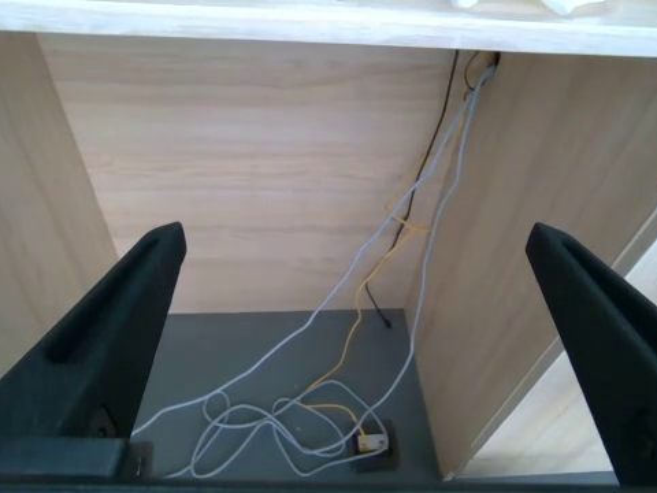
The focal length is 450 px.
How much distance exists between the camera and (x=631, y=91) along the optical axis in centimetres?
48.4

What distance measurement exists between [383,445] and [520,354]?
0.48 m

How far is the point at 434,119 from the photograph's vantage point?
883mm

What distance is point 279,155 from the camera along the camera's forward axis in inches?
36.09

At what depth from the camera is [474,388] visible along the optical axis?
85.3 centimetres

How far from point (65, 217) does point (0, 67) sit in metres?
0.25

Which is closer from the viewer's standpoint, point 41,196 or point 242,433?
point 41,196

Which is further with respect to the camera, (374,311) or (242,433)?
(374,311)

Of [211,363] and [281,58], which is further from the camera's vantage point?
[211,363]

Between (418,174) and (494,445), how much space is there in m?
0.54

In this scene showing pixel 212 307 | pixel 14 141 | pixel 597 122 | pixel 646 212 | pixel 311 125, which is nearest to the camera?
pixel 646 212

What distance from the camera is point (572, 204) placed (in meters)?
0.58

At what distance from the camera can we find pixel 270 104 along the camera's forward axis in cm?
84.2

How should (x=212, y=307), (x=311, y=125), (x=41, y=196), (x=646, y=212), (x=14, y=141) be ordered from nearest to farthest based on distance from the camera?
(x=646, y=212)
(x=14, y=141)
(x=41, y=196)
(x=311, y=125)
(x=212, y=307)

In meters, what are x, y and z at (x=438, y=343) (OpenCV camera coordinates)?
(0.244, 0.215, 1.020)

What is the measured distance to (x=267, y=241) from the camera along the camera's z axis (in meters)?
1.08

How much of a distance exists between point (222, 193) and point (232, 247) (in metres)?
0.16

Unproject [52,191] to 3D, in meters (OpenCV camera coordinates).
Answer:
(-0.455, -0.091, 0.767)

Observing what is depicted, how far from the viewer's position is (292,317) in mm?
1238

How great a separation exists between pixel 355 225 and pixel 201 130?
39.3cm

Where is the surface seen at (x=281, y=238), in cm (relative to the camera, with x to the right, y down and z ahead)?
(-10.8, -1.5, 107.4)

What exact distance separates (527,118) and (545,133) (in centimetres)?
5.5

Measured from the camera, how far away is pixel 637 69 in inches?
18.76
